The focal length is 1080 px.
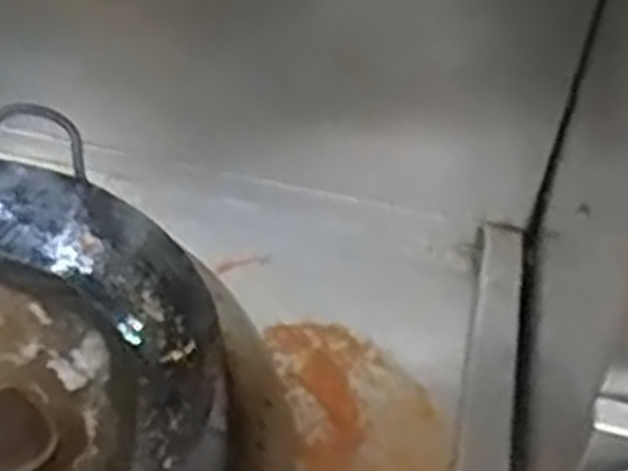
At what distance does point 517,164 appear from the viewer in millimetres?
1156

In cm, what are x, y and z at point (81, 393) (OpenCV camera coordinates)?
(-17.6, 12.0, 81.0)

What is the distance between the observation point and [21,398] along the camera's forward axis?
796 millimetres

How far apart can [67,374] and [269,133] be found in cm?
44.6

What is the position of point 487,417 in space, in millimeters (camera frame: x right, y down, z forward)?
(136, 147, 941)

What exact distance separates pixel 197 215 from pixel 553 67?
0.391m

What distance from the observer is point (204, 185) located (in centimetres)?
117.7

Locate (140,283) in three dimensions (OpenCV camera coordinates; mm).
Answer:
(-138, 39, 856)

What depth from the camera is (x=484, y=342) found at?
101.2cm

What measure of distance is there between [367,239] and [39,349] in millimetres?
439

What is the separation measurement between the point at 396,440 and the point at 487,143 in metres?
0.338

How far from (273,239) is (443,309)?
18.5cm

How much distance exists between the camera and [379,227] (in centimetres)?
117.7

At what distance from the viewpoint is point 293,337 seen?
1.045 m

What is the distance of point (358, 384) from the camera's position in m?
1.037

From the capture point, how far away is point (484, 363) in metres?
0.992

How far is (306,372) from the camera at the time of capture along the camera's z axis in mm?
1028
